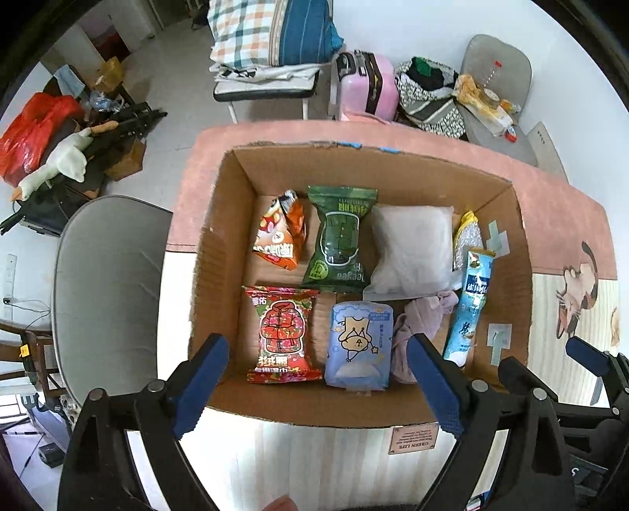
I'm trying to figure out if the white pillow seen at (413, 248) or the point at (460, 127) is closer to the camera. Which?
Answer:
The white pillow seen at (413, 248) is nearer.
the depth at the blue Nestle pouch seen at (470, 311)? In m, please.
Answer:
Looks like 0.228 m.
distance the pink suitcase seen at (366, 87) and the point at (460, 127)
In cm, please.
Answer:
About 40.6 cm.
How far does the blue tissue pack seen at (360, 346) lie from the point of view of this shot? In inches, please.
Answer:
Roughly 9.7 in.
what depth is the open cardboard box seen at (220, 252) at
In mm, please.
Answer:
It's 226 mm away.
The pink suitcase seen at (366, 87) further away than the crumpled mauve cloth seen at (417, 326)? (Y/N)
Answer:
Y.
